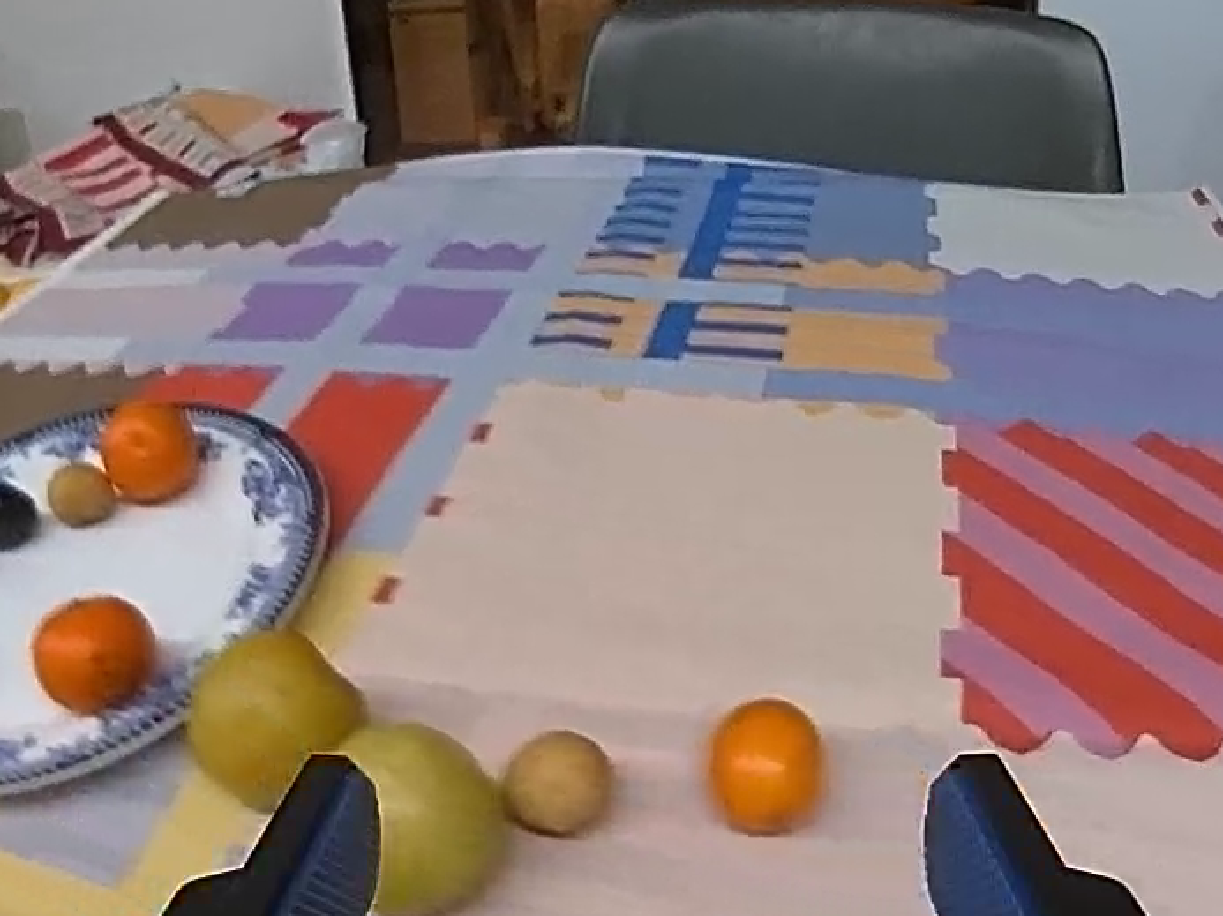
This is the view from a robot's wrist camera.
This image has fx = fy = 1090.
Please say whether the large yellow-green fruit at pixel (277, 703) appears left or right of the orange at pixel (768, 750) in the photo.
Left.

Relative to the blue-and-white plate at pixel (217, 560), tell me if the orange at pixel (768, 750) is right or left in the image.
Right.

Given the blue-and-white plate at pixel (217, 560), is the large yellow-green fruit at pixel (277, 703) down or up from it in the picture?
Down.

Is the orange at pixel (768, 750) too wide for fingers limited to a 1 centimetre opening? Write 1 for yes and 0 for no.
1

